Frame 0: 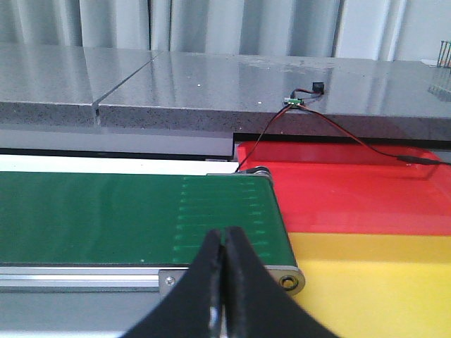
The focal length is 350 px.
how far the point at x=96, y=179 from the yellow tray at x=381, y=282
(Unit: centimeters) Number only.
31.9
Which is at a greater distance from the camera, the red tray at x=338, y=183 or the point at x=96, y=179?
red tray at x=338, y=183
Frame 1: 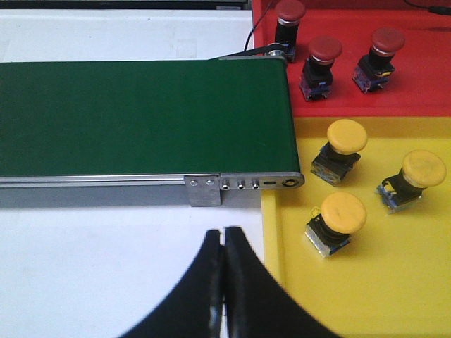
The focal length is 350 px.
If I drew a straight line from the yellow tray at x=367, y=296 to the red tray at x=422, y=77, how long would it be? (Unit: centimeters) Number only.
30.9
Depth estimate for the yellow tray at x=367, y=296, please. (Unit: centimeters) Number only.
33.4
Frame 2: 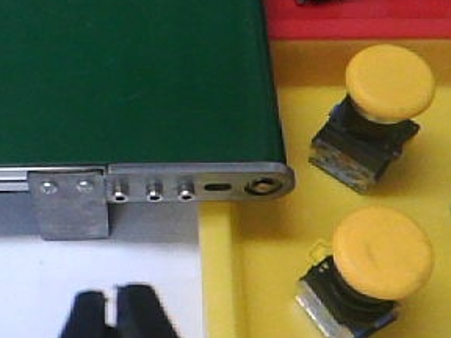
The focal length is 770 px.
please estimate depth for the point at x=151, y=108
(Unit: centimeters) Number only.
33.9
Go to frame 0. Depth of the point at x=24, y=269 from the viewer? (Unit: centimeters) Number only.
26.7
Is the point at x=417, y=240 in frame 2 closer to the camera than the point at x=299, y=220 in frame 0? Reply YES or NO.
YES
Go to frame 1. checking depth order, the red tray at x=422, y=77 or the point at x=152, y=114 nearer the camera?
point at x=152, y=114
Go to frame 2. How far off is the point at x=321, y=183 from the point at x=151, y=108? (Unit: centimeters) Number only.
11.3
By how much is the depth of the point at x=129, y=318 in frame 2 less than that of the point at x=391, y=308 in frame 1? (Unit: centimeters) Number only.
22.7
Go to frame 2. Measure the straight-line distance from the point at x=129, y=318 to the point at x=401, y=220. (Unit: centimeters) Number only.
23.2
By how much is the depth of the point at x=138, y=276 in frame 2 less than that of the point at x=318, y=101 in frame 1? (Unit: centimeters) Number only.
8.0
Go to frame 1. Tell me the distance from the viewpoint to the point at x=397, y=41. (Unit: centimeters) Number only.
40.0
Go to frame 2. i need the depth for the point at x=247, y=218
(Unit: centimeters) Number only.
39.6
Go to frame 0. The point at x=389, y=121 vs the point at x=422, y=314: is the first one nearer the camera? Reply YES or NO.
NO
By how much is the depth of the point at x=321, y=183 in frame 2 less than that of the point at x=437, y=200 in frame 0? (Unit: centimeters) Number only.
9.3
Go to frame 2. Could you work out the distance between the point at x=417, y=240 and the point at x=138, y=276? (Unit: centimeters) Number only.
13.3
